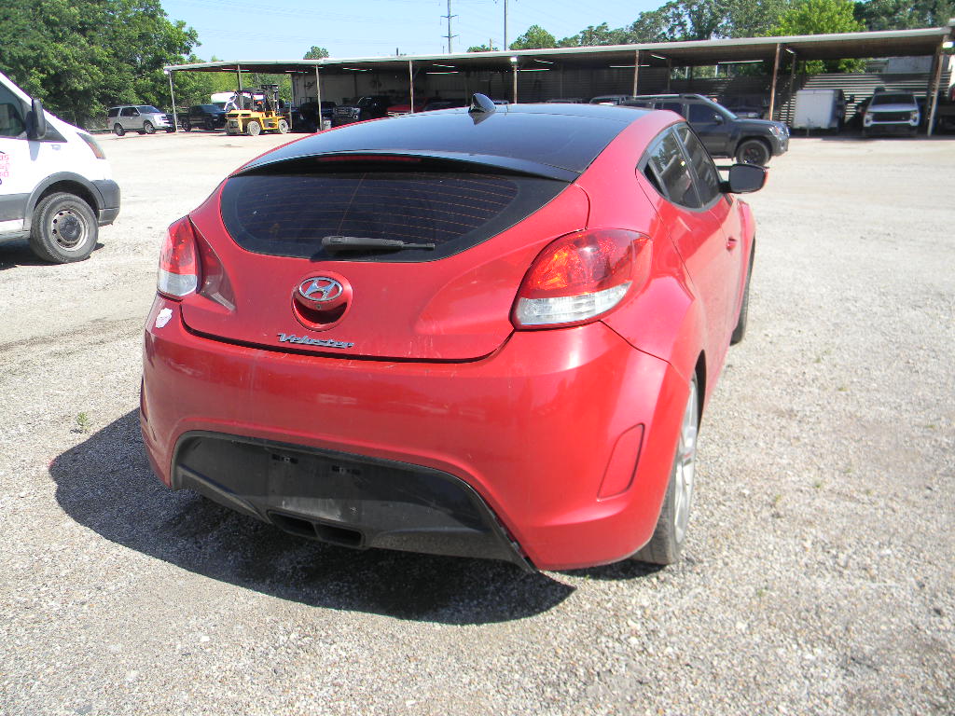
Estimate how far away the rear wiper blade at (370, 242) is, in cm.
199.7
